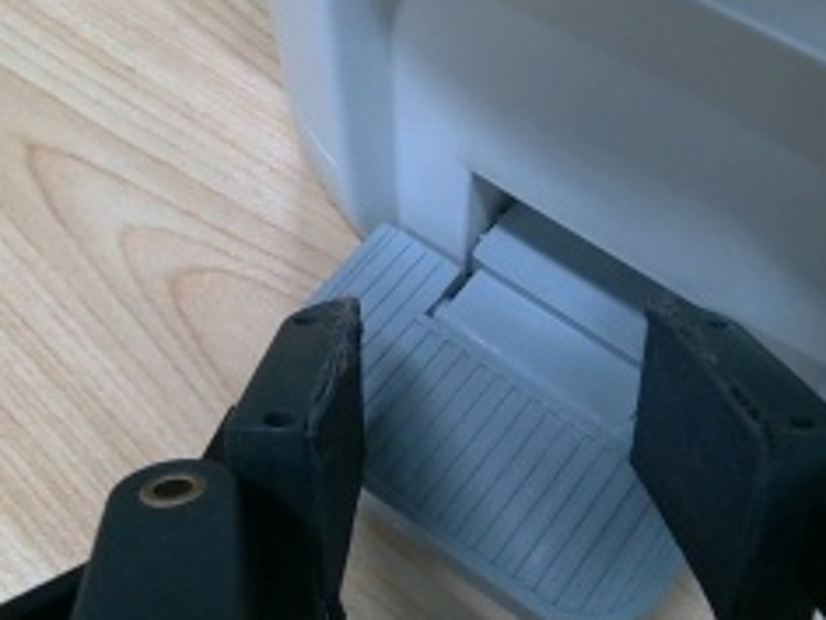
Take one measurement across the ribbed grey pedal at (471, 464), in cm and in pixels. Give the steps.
Actual span ≈ 2.5 cm
Edges: (414, 526), (540, 391)
Span in the image = √((540 - 414)² + (526 - 391)²) = 185 px
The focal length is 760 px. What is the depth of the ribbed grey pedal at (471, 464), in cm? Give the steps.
Distance = focal length × actual span / span in the image = 760 × 2.5 / 185 = 10.3 cm
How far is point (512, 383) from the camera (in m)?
0.104
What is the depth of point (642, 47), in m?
0.061
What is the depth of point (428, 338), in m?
0.108
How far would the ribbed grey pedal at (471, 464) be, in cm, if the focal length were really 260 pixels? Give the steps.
Distance = focal length × actual span / span in the image = 260 × 2.5 / 185 = 3.5 cm
